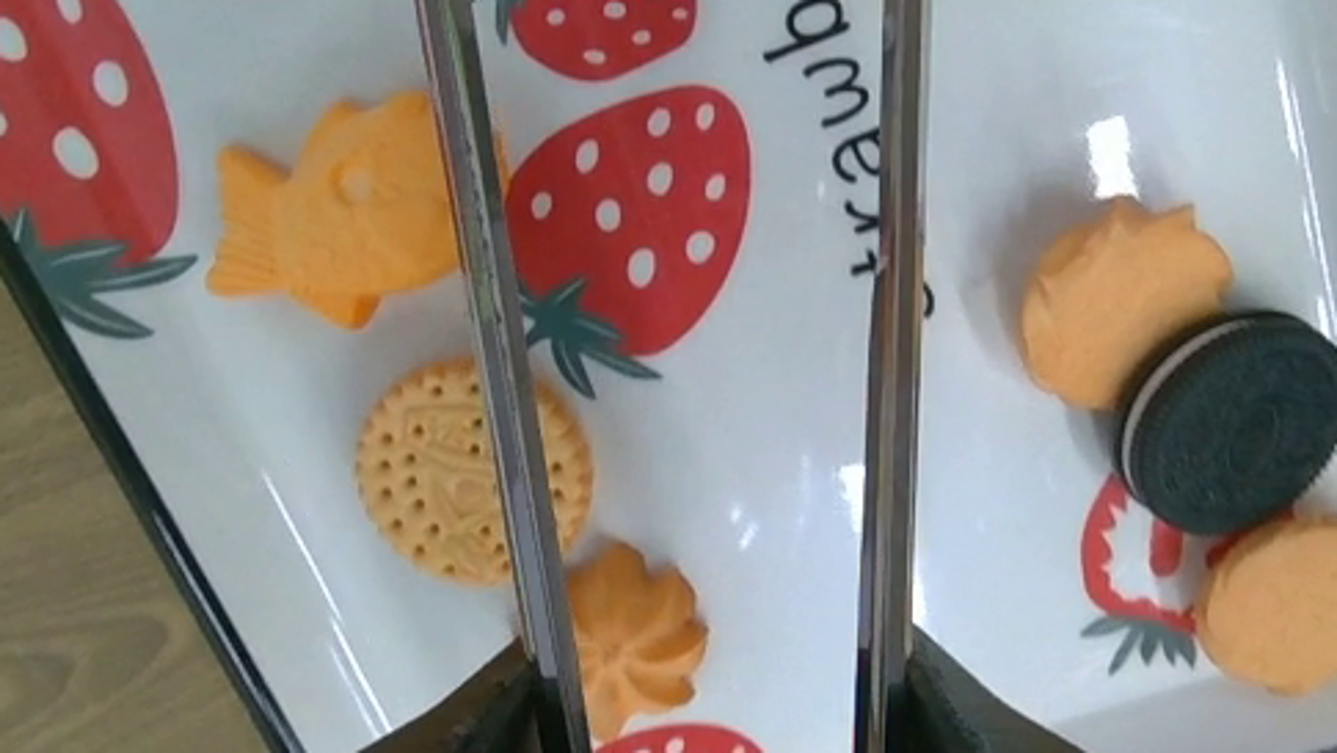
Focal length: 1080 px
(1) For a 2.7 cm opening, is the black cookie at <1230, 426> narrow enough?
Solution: no
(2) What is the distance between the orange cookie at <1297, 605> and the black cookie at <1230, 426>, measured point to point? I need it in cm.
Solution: 4 cm
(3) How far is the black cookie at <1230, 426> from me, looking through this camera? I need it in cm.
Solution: 20 cm
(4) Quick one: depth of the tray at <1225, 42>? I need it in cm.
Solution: 20 cm
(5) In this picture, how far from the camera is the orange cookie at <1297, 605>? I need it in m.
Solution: 0.22 m
